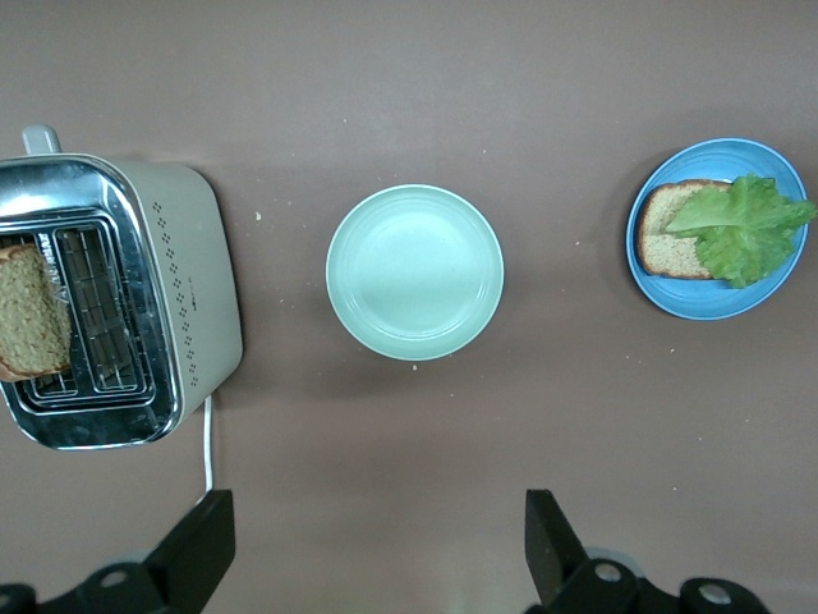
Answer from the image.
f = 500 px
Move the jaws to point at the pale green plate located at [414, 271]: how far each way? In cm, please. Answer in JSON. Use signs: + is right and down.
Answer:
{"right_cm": 1.1, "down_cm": -7.3}
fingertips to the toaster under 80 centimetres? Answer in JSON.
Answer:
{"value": true}
